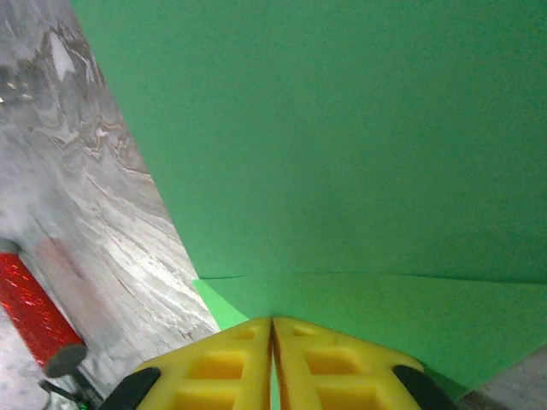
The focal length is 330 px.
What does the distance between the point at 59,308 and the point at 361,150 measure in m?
0.428

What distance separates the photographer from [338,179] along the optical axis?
0.208 feet

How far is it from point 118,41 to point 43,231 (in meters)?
0.261

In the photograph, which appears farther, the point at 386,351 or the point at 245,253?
the point at 245,253

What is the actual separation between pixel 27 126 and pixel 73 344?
0.710 ft

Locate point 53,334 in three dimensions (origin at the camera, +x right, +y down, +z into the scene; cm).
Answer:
(-21.7, 12.7, 32.5)

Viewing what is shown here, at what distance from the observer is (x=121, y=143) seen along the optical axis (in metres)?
0.124

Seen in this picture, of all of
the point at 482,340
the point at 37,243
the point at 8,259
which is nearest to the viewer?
the point at 482,340

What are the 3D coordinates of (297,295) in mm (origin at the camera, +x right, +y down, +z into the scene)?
(6, 22, 83)

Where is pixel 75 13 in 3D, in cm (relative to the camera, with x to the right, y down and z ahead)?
(-6.9, -6.6, 11.4)

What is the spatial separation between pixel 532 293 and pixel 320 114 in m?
0.043

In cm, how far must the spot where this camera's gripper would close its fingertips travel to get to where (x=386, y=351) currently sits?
3.3

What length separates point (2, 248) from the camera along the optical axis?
0.413m

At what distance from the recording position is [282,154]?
7.1 cm

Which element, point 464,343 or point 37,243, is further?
point 37,243

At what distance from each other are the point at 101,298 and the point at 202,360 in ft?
0.618

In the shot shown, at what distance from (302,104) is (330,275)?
3.6cm

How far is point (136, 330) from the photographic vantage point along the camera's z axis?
0.192 m

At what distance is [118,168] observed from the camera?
0.134m

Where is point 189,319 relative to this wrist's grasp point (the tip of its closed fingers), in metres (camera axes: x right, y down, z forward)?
(-0.036, 0.011, 0.042)

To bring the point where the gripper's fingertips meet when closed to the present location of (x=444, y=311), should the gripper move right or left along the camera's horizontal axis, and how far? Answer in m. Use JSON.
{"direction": "right", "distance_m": 0.028}

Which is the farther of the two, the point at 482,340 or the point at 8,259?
the point at 8,259

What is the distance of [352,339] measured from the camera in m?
0.074

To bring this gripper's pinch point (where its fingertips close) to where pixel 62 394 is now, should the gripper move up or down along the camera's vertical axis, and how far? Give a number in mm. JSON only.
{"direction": "down", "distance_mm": 220}

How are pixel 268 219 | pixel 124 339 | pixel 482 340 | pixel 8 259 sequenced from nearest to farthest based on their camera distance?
pixel 482 340 → pixel 268 219 → pixel 124 339 → pixel 8 259

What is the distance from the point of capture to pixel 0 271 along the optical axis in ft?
1.258

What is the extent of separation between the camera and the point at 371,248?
6.4 centimetres
